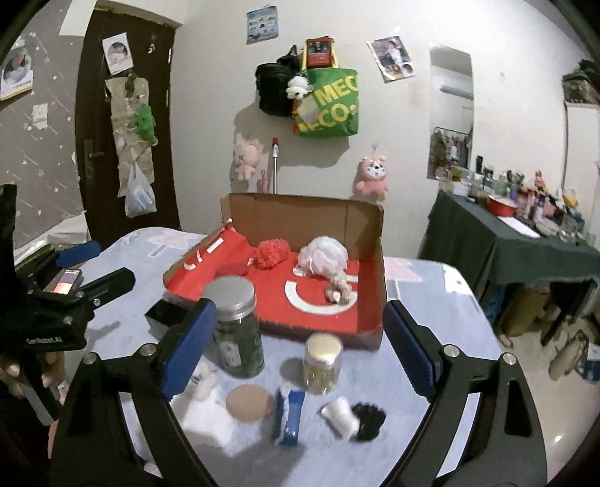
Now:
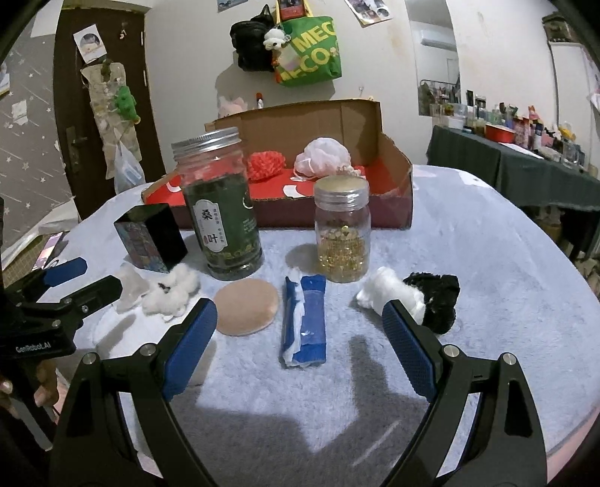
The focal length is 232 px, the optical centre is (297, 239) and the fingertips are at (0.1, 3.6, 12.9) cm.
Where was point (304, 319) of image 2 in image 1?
[287, 423]
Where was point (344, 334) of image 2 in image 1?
[310, 431]
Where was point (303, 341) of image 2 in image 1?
[285, 435]
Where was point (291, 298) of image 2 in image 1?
[281, 408]
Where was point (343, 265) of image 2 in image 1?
[319, 382]
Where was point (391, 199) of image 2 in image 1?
[365, 337]
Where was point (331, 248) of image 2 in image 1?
[313, 371]
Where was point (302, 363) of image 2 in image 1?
[284, 445]
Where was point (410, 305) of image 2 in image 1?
[348, 428]
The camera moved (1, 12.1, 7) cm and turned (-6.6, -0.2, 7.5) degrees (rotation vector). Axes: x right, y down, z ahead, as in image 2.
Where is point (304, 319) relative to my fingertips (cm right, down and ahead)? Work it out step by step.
Match in image 1: (287, 423)
Lens distortion: too large to triangulate
Depth by eye ≈ 13.7 cm
Right of the camera ≈ 0.4 cm
Down from the camera ≈ 5.0 cm
From the fingertips = (right, down, depth) - fingertips = (0.4, 5.0, 13.7) - (0.1, 3.6, 12.9) = (0.3, 1.4, 0.8) cm
Between the fingers? maybe
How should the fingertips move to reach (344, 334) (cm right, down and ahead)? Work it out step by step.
Match in image 1: (310, 431)
Lens distortion: too large to triangulate
Depth by eye ≈ 14.0 cm
Right of the camera ≈ 3.0 cm
Down from the camera ≈ 6.2 cm
From the fingertips = (right, down, depth) - fingertips = (3.0, 6.2, 14.0) - (0.1, 3.6, 12.9) = (2.9, 2.6, 1.1) cm
Between the fingers? no
